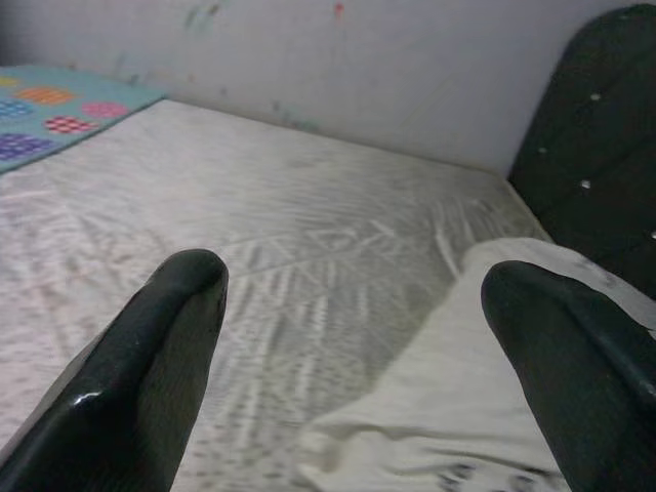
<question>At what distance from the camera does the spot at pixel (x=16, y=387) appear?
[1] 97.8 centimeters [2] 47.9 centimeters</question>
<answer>2</answer>
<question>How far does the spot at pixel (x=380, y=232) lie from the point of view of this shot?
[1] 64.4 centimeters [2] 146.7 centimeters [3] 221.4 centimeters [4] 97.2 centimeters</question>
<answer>4</answer>
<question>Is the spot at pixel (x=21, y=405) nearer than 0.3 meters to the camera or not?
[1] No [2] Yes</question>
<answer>1</answer>
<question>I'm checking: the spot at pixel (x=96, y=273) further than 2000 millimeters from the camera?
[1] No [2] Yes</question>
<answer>1</answer>
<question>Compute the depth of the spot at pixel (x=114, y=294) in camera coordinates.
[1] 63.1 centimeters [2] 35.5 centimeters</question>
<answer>1</answer>
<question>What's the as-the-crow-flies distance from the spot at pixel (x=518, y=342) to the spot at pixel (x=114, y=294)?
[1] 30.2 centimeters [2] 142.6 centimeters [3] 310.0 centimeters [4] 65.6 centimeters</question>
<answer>4</answer>
